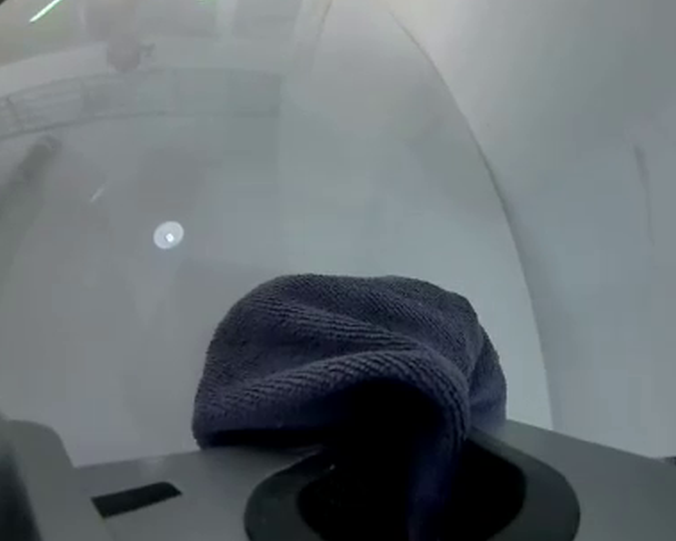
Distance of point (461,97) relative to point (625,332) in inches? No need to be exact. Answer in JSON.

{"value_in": 11}

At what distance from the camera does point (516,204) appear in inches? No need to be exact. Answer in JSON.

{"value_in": 7}

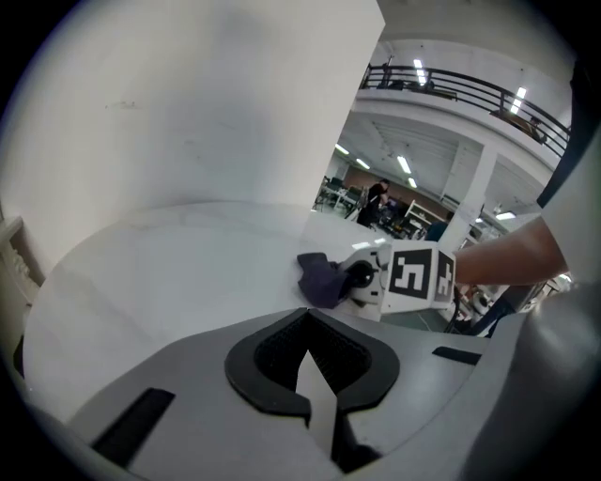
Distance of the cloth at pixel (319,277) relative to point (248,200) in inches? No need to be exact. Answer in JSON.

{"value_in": 17}

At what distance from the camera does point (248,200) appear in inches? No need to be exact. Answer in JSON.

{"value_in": 21}

